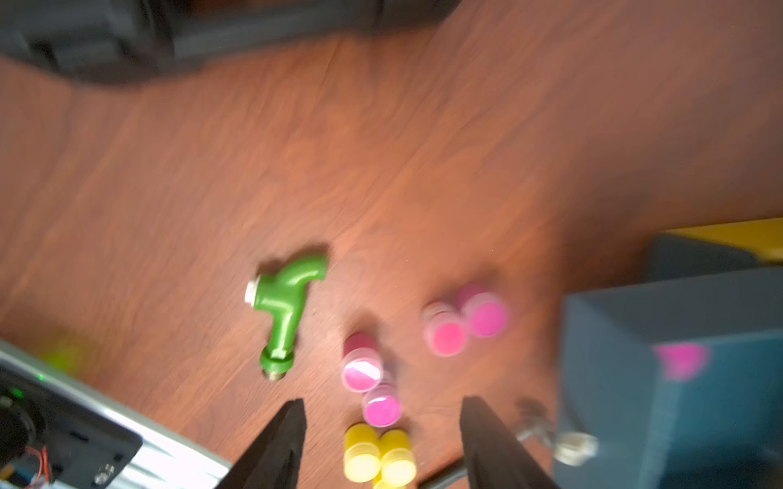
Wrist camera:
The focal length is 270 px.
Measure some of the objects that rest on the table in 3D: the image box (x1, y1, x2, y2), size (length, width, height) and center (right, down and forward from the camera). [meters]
- green pipe fitting: [245, 256, 328, 381], [0.103, 0.049, 0.025], [-0.091, 0.049, 0.220] m
- pink cylinder: [458, 284, 509, 337], [0.035, 0.031, 0.034], [0.076, 0.050, 0.239] m
- pink cylinder: [422, 302, 468, 357], [0.034, 0.032, 0.034], [0.043, 0.066, 0.239] m
- pink cylinder: [341, 333, 383, 392], [0.032, 0.031, 0.035], [-0.026, 0.093, 0.237] m

